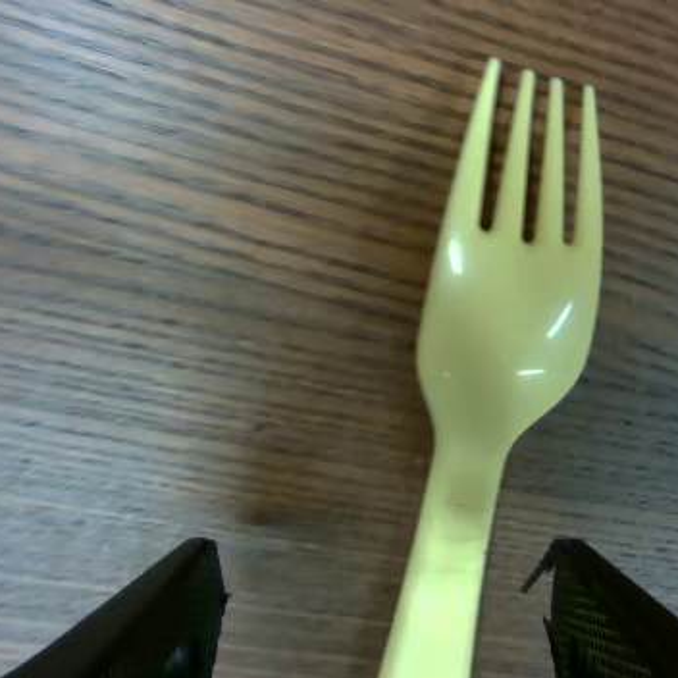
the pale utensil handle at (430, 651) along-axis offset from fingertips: 1 cm.
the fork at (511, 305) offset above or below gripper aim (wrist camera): 4 cm up.
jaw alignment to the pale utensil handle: 1 cm to the right, then 3 cm down.
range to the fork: 9 cm.
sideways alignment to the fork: 2 cm to the right.
